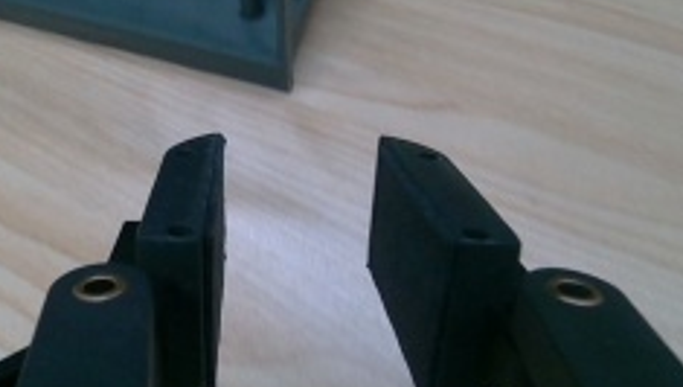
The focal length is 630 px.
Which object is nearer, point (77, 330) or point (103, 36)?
point (77, 330)

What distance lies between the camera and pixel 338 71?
0.761 ft

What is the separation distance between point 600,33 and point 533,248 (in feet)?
0.31

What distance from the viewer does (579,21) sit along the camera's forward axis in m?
0.25

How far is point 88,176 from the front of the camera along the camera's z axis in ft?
0.68

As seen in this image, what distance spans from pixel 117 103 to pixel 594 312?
19.0 centimetres

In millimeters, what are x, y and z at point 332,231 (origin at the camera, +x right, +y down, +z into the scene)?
(-3, 12, 198)

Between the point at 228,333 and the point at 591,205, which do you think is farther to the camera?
the point at 591,205

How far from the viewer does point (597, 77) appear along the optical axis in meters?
0.23

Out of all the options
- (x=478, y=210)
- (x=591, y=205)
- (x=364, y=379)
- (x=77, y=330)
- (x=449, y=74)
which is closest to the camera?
(x=77, y=330)

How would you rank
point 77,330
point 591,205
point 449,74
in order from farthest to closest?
point 449,74 → point 591,205 → point 77,330

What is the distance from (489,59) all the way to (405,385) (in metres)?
0.12

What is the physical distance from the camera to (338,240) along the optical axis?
0.644 ft

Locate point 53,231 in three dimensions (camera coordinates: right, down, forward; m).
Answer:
(-0.093, 0.012, 0.195)

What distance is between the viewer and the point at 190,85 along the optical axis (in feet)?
0.75

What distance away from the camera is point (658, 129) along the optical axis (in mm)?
220

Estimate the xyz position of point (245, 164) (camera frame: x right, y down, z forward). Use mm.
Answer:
(-33, -10, 210)

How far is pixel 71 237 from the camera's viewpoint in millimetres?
194

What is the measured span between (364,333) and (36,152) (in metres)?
0.13

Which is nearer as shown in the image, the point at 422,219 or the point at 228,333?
the point at 422,219

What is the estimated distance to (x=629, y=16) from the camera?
0.812ft

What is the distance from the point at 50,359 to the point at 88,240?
14.6 cm
